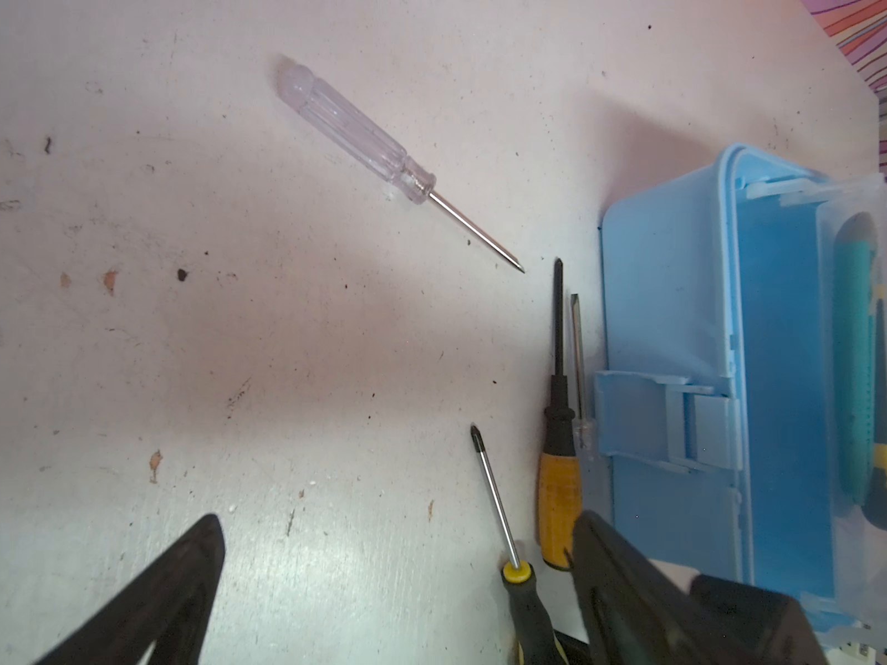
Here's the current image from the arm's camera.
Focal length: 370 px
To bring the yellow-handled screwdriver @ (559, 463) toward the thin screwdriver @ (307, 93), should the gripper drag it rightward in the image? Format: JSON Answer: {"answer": "no"}
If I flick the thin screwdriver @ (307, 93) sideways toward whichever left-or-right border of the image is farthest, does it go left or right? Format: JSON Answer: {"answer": "right"}
